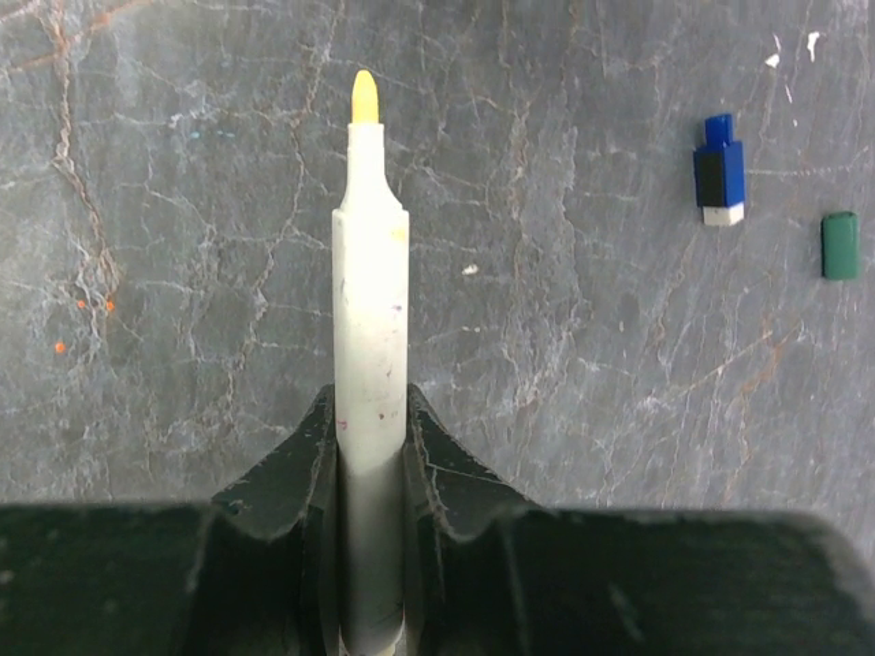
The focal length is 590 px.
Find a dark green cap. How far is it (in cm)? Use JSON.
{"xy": [841, 245], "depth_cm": 26.5}
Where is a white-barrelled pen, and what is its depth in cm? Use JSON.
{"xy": [371, 287], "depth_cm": 9.2}
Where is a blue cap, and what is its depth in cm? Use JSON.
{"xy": [721, 167], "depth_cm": 21.5}
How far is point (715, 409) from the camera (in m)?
0.26
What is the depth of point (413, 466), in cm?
9.3
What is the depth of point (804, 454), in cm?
30.5
